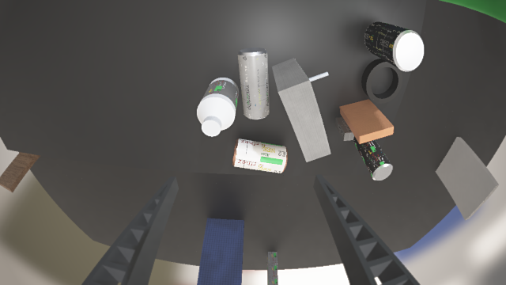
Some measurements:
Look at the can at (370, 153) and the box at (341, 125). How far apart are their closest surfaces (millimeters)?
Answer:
48
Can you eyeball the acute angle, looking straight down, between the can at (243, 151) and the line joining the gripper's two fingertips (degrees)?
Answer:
10
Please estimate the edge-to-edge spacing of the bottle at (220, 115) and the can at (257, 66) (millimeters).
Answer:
8
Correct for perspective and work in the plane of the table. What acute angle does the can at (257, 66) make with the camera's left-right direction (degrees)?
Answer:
86
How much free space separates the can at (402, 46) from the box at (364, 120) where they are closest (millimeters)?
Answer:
108
